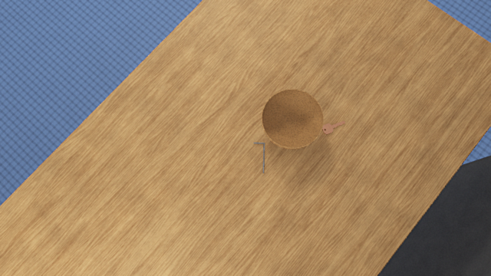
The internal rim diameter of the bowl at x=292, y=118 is 0.125 meters.
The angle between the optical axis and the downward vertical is 14°.
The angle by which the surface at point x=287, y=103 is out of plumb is 47°.
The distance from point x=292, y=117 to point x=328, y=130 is 0.083 meters.
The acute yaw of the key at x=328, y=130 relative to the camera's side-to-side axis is 21°.
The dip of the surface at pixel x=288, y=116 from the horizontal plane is 1°.
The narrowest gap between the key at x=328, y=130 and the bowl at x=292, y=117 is 0.024 meters.
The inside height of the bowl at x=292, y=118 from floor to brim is 0.050 meters.
